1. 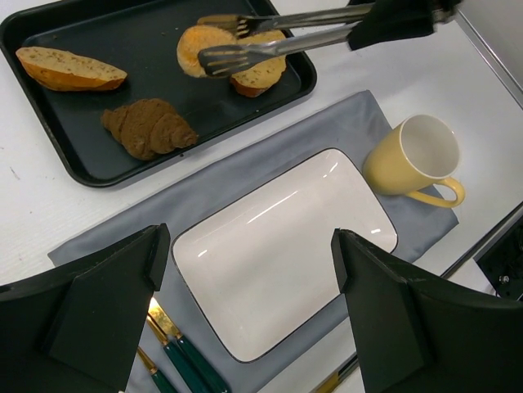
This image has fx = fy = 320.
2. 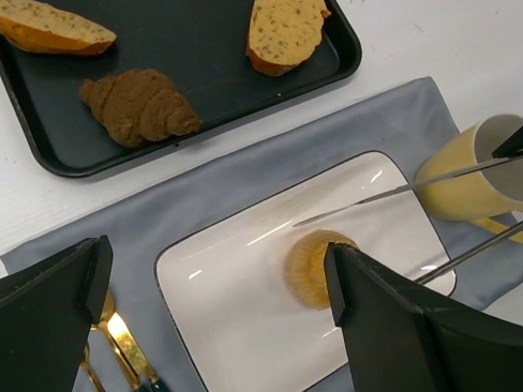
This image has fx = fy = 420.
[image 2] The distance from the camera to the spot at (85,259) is 12.9 cm.
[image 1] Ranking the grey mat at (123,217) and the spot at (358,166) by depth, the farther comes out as the spot at (358,166).
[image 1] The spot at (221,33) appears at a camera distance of 34.2 cm.
